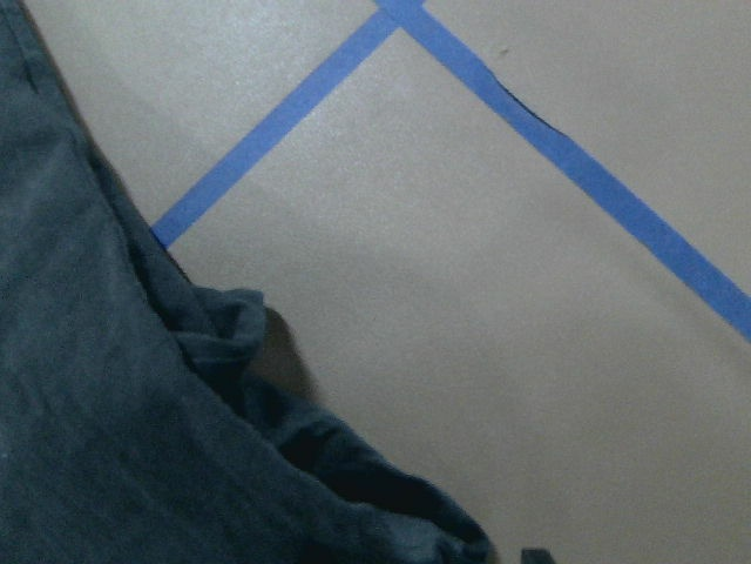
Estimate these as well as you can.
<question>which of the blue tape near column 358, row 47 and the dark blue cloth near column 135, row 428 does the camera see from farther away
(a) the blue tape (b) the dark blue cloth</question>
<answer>(a) the blue tape</answer>
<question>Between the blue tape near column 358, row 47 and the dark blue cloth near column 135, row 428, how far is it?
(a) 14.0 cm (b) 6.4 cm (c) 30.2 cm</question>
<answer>(a) 14.0 cm</answer>
